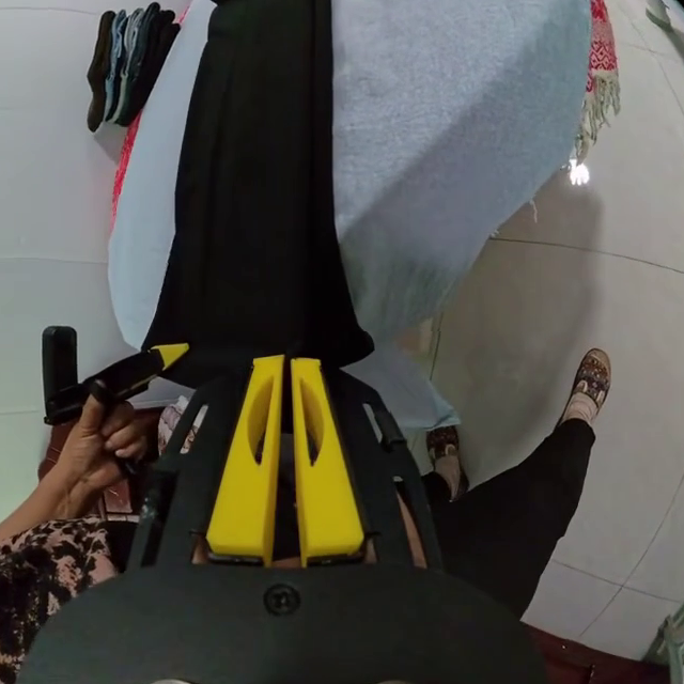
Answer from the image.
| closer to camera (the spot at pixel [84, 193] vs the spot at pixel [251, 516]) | spot at pixel [251, 516] |
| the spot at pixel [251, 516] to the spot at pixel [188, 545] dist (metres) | 0.016 |
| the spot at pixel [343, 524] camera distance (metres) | 0.060 |
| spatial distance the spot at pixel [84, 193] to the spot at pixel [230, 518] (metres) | 1.451 |
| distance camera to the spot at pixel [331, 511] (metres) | 0.063 |
